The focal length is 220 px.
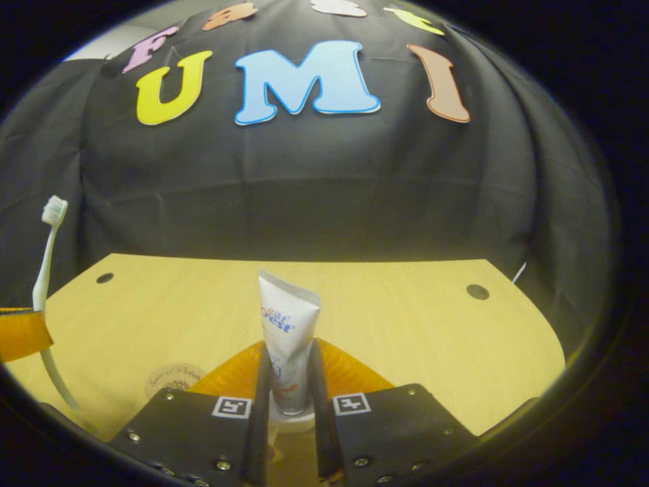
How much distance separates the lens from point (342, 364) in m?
0.107

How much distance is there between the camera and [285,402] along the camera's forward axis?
0.362 feet

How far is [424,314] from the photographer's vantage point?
0.313 metres

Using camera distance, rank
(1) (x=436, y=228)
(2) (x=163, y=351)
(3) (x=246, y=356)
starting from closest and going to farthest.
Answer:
1. (3) (x=246, y=356)
2. (2) (x=163, y=351)
3. (1) (x=436, y=228)

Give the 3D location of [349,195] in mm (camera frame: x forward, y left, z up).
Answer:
(510, -62, 128)

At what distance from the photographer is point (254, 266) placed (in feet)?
1.475

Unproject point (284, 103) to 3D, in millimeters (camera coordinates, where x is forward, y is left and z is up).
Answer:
(431, 79, 398)

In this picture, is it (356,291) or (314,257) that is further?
(314,257)

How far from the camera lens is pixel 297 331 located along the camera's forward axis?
100 millimetres

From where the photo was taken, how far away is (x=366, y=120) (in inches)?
17.21

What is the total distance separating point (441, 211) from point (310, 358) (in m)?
0.538

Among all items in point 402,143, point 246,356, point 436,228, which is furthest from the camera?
point 436,228

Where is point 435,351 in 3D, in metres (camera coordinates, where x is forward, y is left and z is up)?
(0.235, -0.160, -0.161)

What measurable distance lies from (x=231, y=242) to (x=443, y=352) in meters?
0.567

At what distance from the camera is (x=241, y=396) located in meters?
0.068

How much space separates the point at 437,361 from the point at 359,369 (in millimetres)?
202

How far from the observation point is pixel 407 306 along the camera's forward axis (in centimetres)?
33.5

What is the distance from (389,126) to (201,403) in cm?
58.6

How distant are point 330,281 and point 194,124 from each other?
0.593m

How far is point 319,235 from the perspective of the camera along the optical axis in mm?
547

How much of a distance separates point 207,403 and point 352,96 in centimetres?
61.0

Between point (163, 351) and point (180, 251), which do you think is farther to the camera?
point (180, 251)

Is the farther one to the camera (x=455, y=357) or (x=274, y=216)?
(x=274, y=216)
